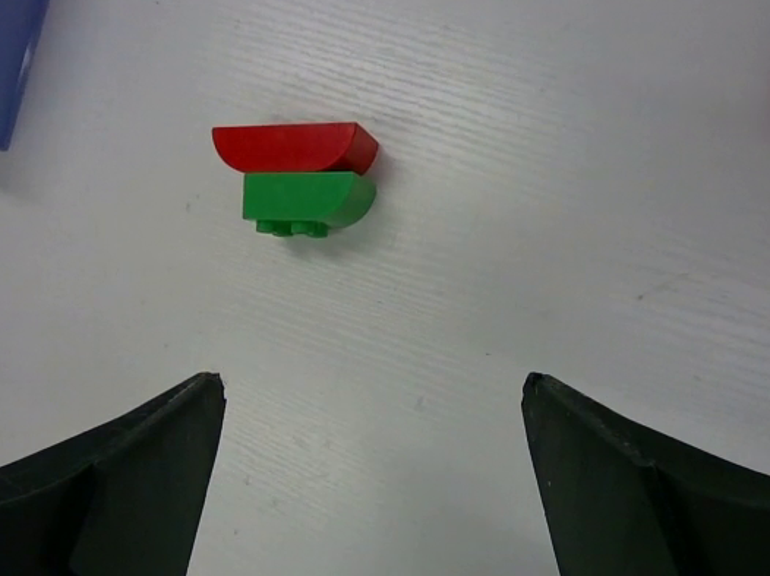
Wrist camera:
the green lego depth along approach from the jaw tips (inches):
3.8
